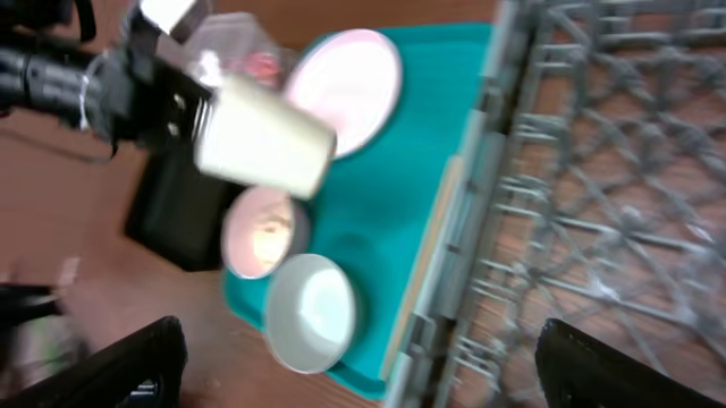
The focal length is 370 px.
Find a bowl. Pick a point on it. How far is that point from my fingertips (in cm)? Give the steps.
Where the fingertips would meet: at (358, 337), depth ≈ 9.5 cm
Bowl: at (311, 311), depth ≈ 43.5 cm
Forward = object depth - fingertip depth = 43.5 - 9.5 = 34.0 cm
Right of the fingertips ≈ -5.7 cm
Down from the fingertips ≈ 9.4 cm
Total distance = √(forward² + right² + down²) = √(34.0² + (-5.7)² + 9.4²) = 35.7 cm
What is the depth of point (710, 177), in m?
0.27
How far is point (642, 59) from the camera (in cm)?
30.3
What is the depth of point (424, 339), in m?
0.28
